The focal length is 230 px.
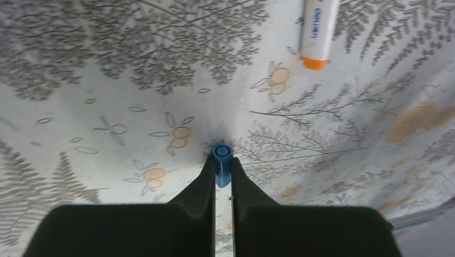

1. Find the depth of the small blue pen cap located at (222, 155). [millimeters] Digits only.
141
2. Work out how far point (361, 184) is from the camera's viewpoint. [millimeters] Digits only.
263
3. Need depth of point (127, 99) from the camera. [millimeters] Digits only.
104
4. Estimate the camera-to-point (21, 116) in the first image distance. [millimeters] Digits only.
94
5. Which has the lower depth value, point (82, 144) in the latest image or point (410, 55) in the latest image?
point (82, 144) in the latest image
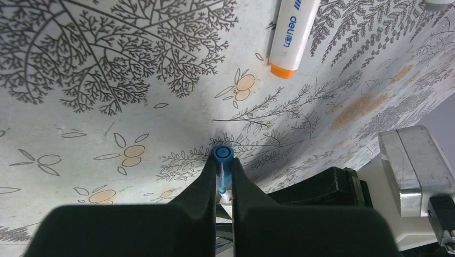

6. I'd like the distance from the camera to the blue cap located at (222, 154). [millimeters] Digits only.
140
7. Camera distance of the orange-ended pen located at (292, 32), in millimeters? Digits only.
86
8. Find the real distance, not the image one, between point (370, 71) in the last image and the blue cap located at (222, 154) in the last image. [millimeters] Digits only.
127
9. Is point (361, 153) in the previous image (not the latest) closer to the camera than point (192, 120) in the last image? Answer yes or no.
No
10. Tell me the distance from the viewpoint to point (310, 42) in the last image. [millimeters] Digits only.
111
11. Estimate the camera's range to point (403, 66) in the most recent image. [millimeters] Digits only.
196
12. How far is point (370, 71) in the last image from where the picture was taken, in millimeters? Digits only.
170
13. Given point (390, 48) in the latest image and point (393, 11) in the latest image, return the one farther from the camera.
point (390, 48) in the latest image
